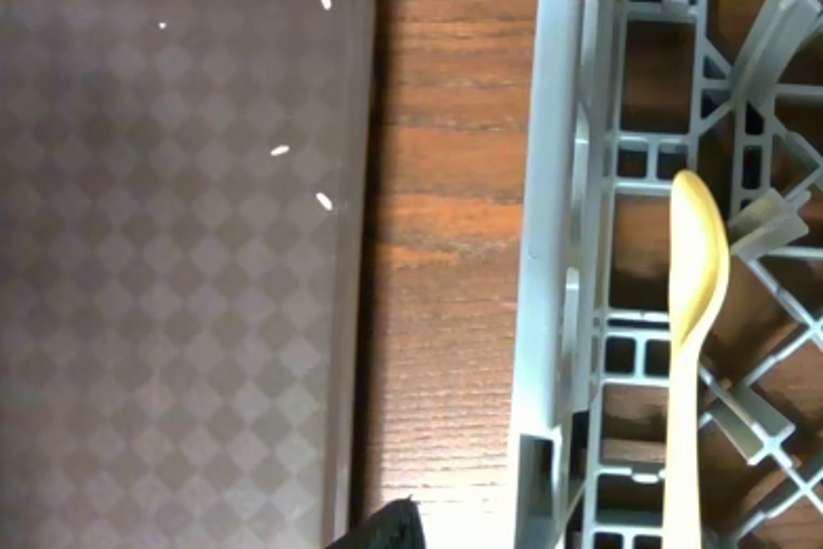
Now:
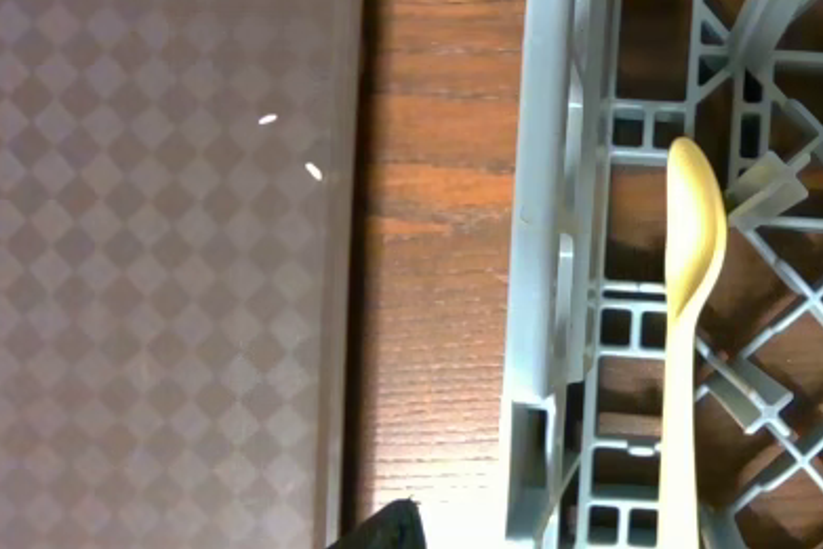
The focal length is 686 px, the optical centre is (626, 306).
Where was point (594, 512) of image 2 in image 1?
[598, 538]
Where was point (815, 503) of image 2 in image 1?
[818, 530]
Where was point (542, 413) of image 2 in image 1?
[548, 443]
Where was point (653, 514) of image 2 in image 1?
[657, 540]
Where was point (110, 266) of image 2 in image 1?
[124, 294]
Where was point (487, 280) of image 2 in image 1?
[493, 308]
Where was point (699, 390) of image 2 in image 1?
[703, 417]
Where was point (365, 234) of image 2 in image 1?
[374, 263]
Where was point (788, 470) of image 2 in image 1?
[791, 497]
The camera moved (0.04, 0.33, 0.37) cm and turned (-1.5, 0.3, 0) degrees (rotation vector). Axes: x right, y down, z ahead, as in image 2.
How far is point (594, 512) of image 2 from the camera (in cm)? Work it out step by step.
Same point in image 1: (598, 538)
Lens distortion: small
Corrected for the turn = (598, 538) rotated by (1.5, -0.3, 0) degrees = (595, 518)
Parallax in y = 518 - 512 = 6 px, too small to triangulate
Depth by eye ≈ 23.5 cm
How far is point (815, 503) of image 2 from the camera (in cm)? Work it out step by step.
Same point in image 1: (818, 530)
Lens distortion: small
Corrected for the turn = (818, 530) rotated by (1.5, -0.3, 0) degrees = (813, 510)
Parallax in y = 510 - 503 = 7 px, too small to triangulate
Depth by eye ≈ 24.8 cm
